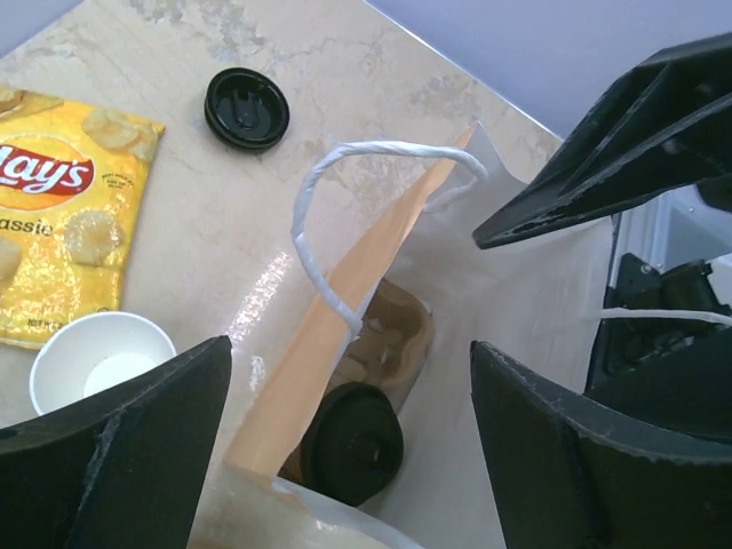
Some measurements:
Question: farther from camera: the spot at pixel (134, 328) than the spot at pixel (225, 93)? Reply YES or NO.
Answer: NO.

Question: What distance separates the spot at pixel (44, 405) from the spot at pixel (225, 93)? Measure in centimetres. Leave out the unit.
Answer: 35

Question: For this image, determine the depth of the spot at pixel (575, 286). Measure in centimetres. Leave out the unit.
Answer: 28

